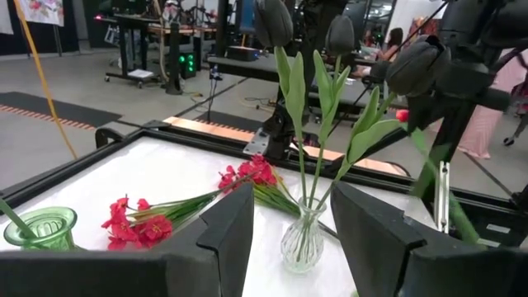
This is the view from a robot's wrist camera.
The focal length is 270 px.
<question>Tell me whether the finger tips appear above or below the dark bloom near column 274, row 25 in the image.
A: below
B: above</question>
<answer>A</answer>
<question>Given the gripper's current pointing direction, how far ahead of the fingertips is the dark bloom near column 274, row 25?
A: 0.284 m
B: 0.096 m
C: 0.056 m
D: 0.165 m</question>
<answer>D</answer>
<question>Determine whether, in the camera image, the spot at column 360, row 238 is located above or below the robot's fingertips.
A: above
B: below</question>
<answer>B</answer>
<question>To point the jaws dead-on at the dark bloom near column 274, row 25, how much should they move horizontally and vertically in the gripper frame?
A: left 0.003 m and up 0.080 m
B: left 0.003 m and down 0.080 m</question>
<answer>A</answer>
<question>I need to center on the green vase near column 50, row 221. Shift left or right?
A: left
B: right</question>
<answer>A</answer>
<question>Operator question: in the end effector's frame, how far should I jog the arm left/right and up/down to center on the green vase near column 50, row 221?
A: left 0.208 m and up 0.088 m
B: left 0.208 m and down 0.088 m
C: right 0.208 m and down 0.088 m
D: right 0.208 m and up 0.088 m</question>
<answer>B</answer>
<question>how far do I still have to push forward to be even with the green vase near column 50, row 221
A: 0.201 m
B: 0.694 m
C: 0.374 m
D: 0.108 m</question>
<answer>D</answer>
